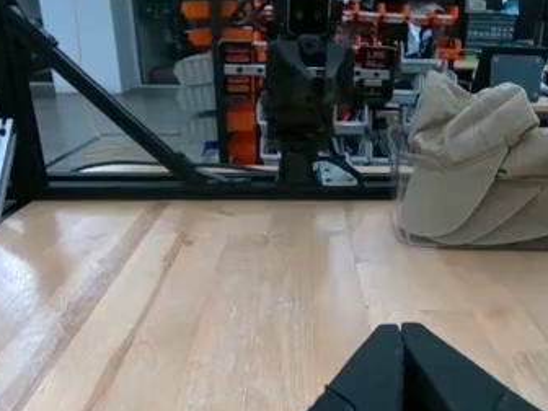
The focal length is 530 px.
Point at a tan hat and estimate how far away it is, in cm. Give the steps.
Pixel: (467, 126)
Edge pixels: (459, 226), (479, 91)
Size in the image = sqrt((479 - 459)**2 + (226 - 91)**2) = 136 px
Physical size ~ 15.2 cm
Distance from the camera = focal length * physical size / size in the image = 530 * 15.2 / 136 = 59.2 cm
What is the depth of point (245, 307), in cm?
45.9
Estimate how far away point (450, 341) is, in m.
0.42
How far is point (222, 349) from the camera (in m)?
0.40
